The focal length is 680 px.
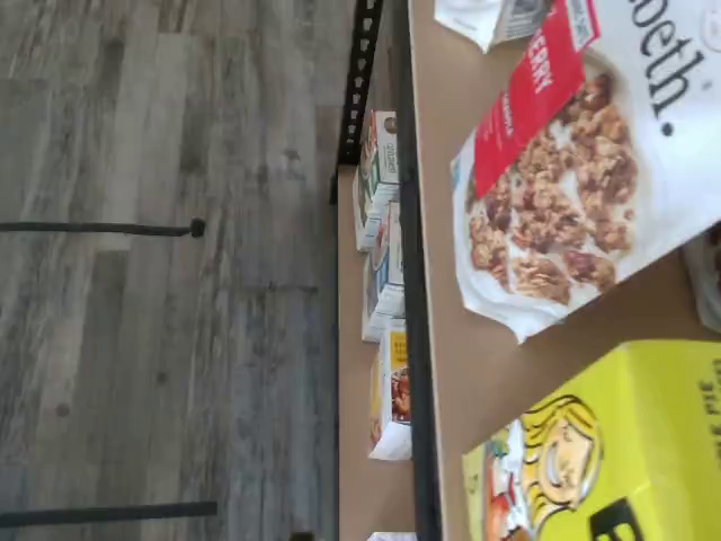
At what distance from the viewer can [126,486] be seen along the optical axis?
3.199 ft

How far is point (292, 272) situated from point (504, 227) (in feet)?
2.854

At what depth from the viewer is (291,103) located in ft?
4.357

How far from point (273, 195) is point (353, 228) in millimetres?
189

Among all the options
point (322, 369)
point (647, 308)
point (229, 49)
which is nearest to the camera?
point (647, 308)

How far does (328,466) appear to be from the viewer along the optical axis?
3.338ft

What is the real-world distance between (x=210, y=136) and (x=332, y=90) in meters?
0.264

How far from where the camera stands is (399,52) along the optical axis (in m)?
0.487

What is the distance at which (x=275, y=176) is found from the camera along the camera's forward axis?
124.4 centimetres

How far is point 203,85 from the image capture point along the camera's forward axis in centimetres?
132.7

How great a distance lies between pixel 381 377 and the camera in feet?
2.856

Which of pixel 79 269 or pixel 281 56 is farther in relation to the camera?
pixel 281 56

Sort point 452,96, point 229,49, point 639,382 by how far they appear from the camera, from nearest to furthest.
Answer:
1. point 639,382
2. point 452,96
3. point 229,49

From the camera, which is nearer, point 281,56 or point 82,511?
point 82,511

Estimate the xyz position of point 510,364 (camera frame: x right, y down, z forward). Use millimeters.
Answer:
(71, 41, 344)

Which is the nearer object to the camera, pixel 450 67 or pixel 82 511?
pixel 450 67

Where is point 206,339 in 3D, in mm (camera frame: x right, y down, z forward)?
(-261, 91, 1086)

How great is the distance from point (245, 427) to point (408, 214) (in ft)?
2.264

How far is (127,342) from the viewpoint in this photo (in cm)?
107.2

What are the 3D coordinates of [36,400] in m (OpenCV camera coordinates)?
(-0.496, 0.175, 1.016)

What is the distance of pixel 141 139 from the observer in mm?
1252

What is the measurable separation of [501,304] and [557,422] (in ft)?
0.377

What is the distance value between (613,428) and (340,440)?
0.811m
